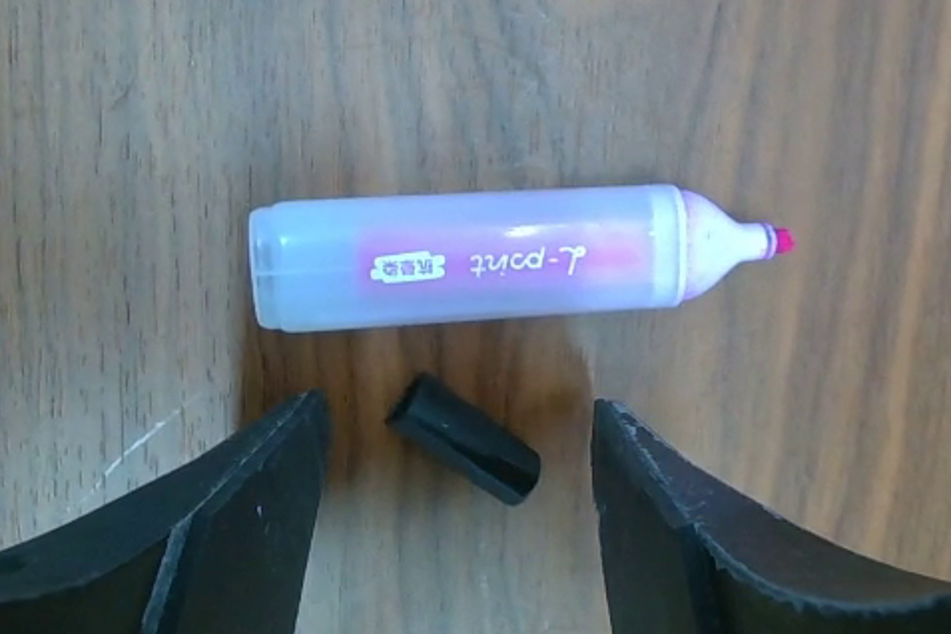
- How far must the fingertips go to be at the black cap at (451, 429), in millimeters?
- 3 millimeters.
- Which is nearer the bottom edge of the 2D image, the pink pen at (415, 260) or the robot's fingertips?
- The robot's fingertips.
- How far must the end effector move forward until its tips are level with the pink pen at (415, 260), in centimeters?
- 1.6 centimeters.
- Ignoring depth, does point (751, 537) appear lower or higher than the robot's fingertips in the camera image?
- Lower.
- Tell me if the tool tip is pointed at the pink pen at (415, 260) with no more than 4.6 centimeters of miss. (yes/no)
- Yes.
